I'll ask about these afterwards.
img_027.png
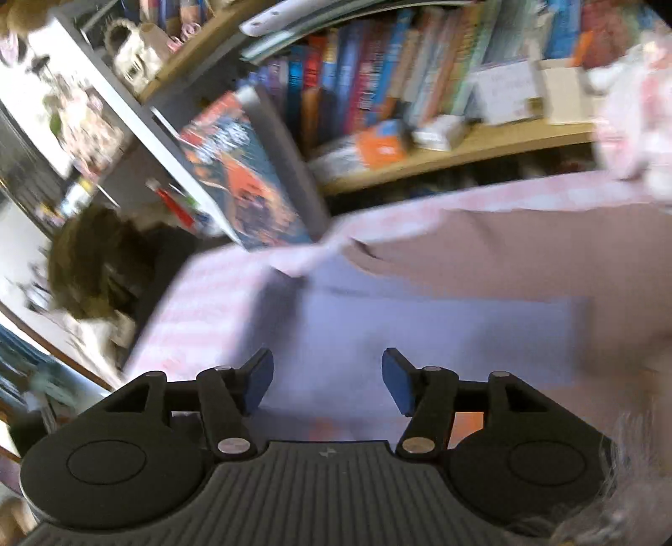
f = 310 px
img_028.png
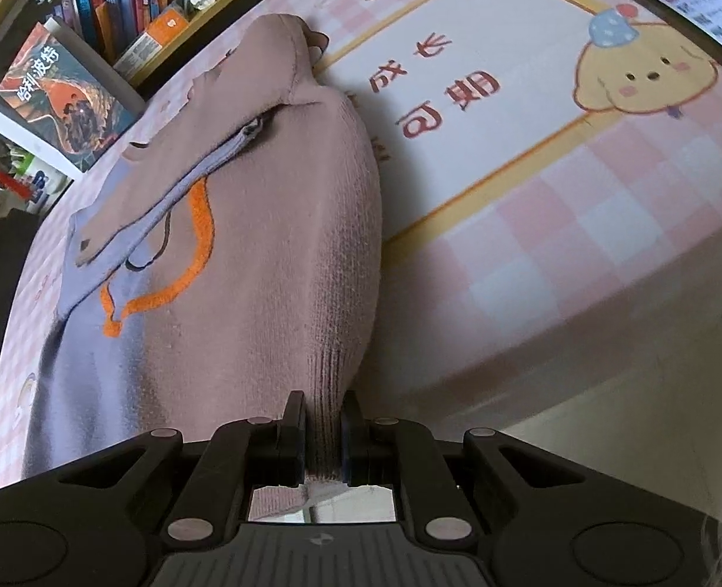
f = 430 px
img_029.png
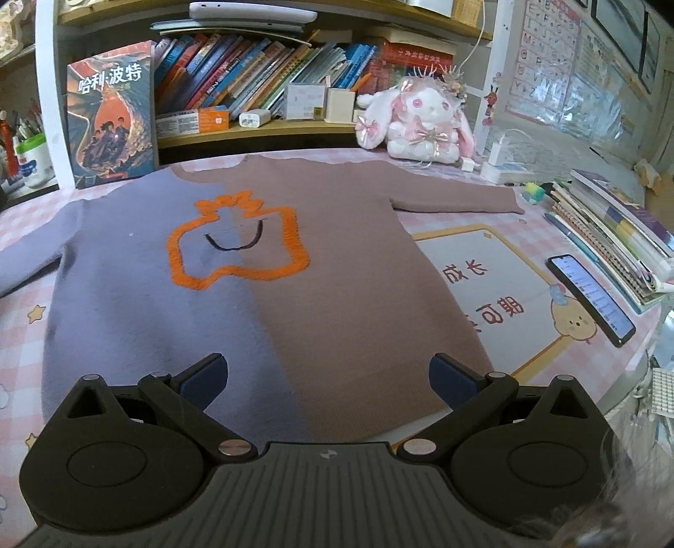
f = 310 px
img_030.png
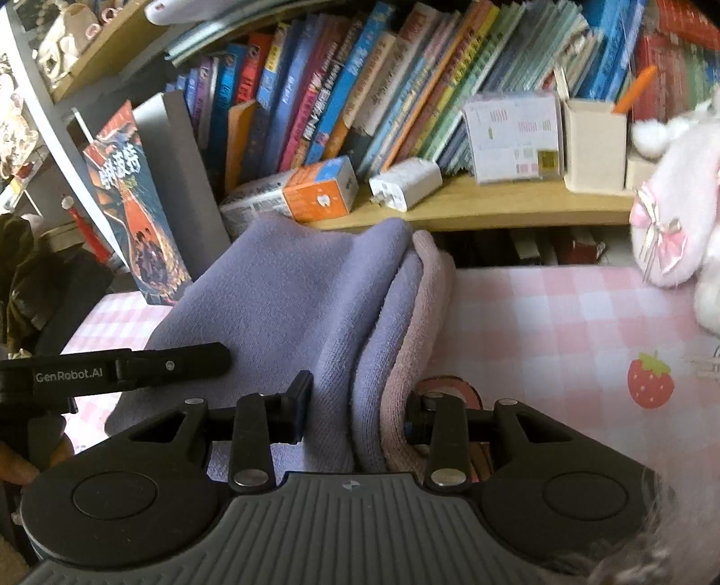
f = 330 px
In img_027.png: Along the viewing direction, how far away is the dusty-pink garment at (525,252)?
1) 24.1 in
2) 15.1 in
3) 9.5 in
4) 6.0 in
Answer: 3
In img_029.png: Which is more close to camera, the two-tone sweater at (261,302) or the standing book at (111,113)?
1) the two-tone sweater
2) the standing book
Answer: 1
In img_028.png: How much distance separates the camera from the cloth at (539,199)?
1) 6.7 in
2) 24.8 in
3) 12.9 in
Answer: 1
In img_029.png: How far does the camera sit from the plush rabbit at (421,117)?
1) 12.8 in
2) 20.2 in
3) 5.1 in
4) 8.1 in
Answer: 2
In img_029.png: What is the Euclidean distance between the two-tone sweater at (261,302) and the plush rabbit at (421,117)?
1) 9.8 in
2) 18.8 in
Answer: 2
